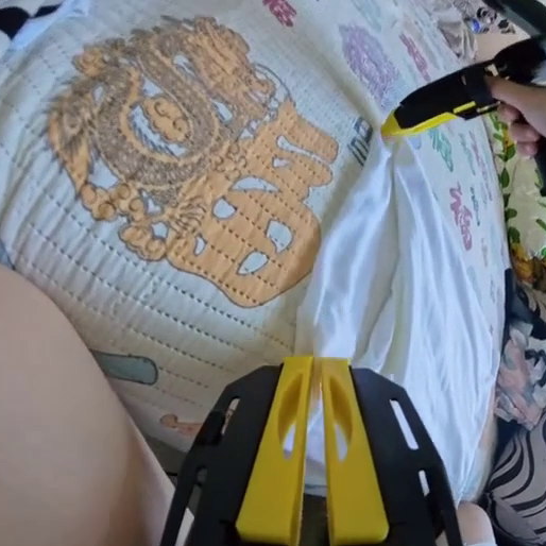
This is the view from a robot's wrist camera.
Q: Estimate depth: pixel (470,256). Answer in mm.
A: 461
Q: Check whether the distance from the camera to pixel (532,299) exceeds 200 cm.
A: no
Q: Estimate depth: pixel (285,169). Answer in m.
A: 0.202
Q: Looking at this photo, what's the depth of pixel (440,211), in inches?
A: 14.9
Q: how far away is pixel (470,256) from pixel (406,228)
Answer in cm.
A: 26.1
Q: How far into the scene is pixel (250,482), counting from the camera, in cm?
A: 6.2
